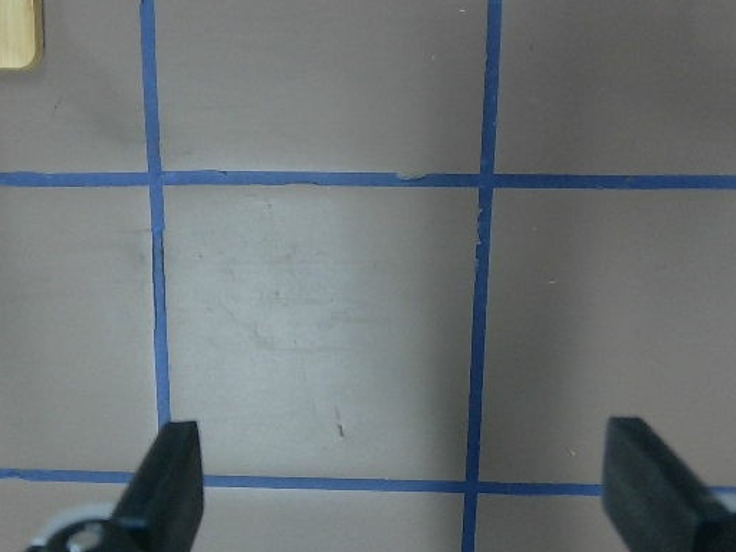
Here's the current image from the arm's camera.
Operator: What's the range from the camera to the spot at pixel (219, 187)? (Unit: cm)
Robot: 48.6 cm
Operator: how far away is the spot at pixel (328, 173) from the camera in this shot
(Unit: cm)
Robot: 48.3 cm
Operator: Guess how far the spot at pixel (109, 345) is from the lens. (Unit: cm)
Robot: 51.1 cm
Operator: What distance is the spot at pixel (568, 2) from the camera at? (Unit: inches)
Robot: 18.0 in
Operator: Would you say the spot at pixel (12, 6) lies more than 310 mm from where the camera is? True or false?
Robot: true
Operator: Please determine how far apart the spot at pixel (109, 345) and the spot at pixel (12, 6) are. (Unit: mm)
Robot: 250 mm
